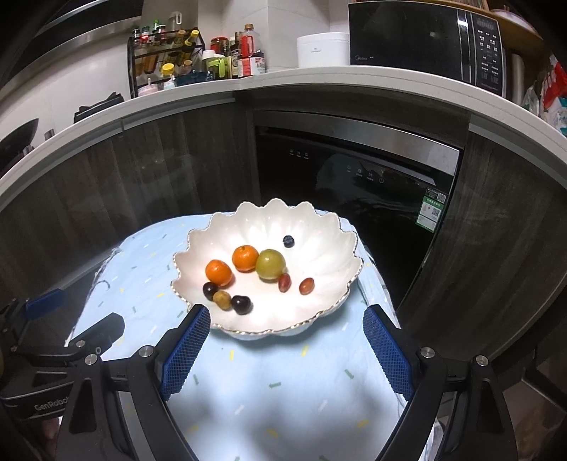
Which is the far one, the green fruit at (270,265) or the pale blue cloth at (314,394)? the green fruit
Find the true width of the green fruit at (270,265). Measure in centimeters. 4.2 centimeters
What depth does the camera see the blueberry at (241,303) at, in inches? 11.4 inches
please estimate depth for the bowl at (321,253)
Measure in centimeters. 37.0 centimeters
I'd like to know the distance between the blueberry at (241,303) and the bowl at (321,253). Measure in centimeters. 16.1 centimeters
